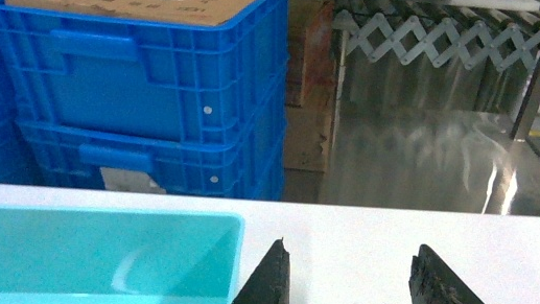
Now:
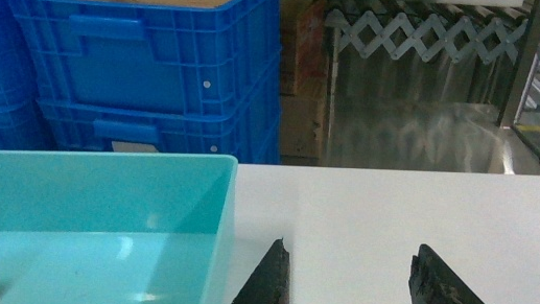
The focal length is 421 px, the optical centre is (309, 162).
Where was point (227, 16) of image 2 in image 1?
[232, 34]
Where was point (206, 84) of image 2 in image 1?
[207, 109]
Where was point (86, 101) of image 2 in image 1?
[71, 124]
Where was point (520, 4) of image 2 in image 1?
[537, 8]
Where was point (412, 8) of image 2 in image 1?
[423, 10]
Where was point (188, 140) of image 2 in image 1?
[186, 169]
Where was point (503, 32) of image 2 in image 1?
[520, 39]
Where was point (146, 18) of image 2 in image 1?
[140, 36]
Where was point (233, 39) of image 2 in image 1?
[238, 58]
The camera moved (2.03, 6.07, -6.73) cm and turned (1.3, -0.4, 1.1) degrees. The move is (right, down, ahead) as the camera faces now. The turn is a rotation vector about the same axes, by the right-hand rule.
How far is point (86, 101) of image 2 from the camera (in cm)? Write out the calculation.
In image 1: (71, 124)
Lens distortion: small
With the camera's turn undone = (71, 124) rotated by (-1.3, 0.4, -1.1) degrees = (75, 138)
Shift in y = 138 - 101 = 37 px
Pixels from centre = 138 - 162 = -24 px
Depth = (focal length · move down - pixels from centre · move ahead) / shift = (421 · 6.07 - (-24) · (-6.73)) / 37 = (2555.47 - 161.52) / 37 = 2393.95 / 37 = 64.7 cm
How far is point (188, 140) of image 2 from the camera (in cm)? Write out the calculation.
In image 1: (186, 169)
Lens distortion: small
With the camera's turn undone = (186, 169) rotated by (-1.3, 0.4, -1.1) degrees = (189, 181)
Shift in y = 181 - 140 = 41 px
Pixels from centre = 181 - 162 = 19 px
Depth = (focal length · move down - pixels from centre · move ahead) / shift = (421 · 6.07 - 19 · (-6.73)) / 41 = (2555.47 - (-127.87)) / 41 = 2683.34 / 41 = 65.4 cm
